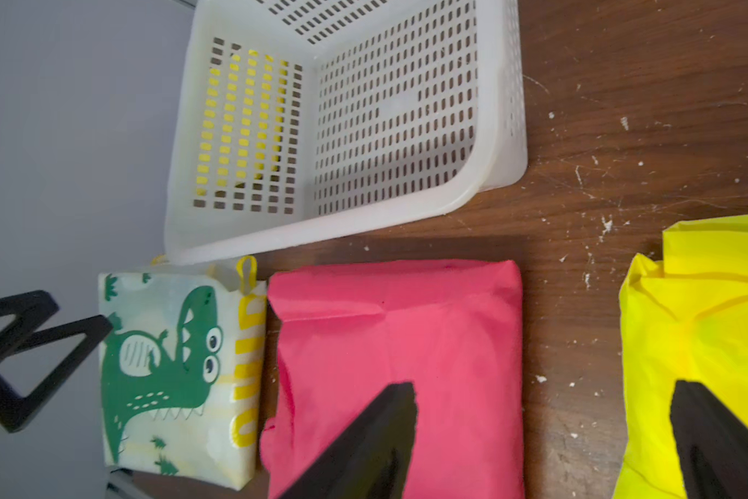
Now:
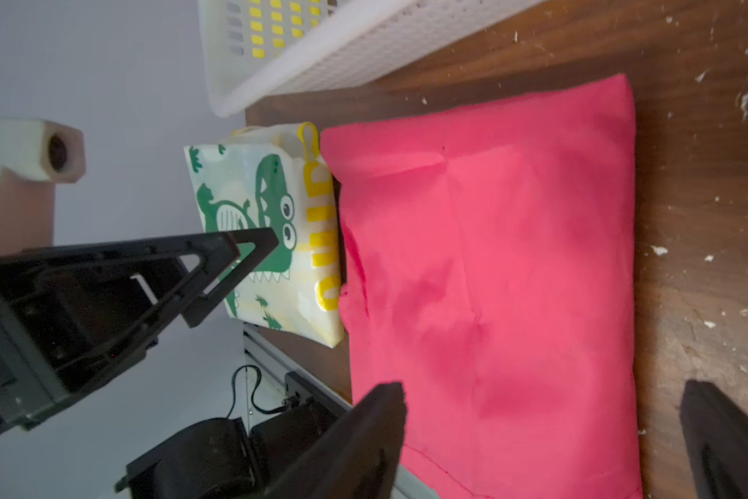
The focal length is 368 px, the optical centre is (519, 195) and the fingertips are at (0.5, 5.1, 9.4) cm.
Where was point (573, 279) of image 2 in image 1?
[476, 407]
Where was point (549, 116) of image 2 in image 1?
[463, 285]
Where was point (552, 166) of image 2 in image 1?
[464, 320]
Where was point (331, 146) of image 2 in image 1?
[279, 288]
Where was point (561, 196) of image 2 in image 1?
[469, 343]
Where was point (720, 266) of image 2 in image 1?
[578, 390]
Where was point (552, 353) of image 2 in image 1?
[458, 469]
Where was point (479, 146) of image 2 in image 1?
[411, 303]
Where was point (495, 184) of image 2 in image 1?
[422, 332]
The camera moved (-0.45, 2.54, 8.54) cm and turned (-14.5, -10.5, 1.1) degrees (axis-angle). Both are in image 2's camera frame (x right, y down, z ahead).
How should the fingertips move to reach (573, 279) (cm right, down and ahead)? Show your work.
Same point in image 1: (476, 407)
Lens distortion: small
With the camera's turn undone = (476, 407) rotated by (14.5, 10.5, -1.1) degrees = (548, 296)
Parallax in x = 548 - 573 = -25 px
Pixels from centre = 548 - 519 = 29 px
Depth = (focal length · move right - pixels from centre · move ahead) / parallax = (368 · (-0.45) - 29 · 8.54) / (-25) = (-165.6 - 247.66) / (-25) = -413.26 / (-25) = 16.5 cm
Right of the camera ≈ 2.4 cm
Down from the camera ≈ 3.5 cm
From the fingertips = (right, down, depth) - fingertips = (2.4, 3.5, 16.5) - (0.5, 5.1, 9.4) = (1.9, -1.6, 7.1) cm
Between the fingers? no
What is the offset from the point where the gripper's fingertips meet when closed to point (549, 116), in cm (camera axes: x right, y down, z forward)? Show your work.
Same point in image 1: (463, 285)
Lens distortion: small, but non-square pixels can throw off triangulation
Depth by eye ≈ 16.8 cm
Right of the camera ≈ 1.4 cm
Down from the camera ≈ -3.4 cm
From the fingertips = (right, down, depth) - fingertips = (1.4, -3.4, 16.8) - (0.5, 5.1, 9.4) = (0.9, -8.5, 7.4) cm
Between the fingers? no
